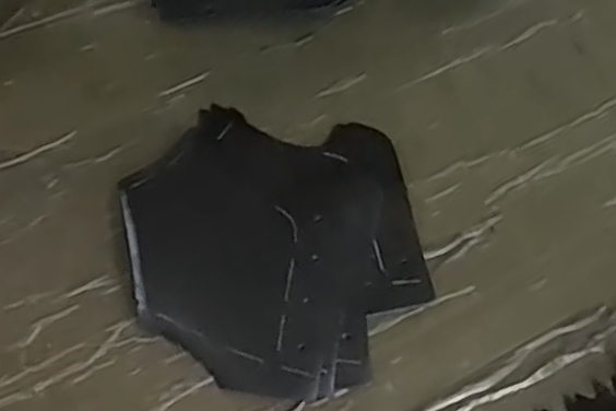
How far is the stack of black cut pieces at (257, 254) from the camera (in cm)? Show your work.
Opposite edges: (126, 254), (423, 254)
Actual span ≈ 14.3 cm
Span in pixels = 423 - 126 = 297 px
Focal length ≈ 760 px
Depth = focal length · actual span / span in pixels = 760 · 14.3 / 297 = 36.6 cm
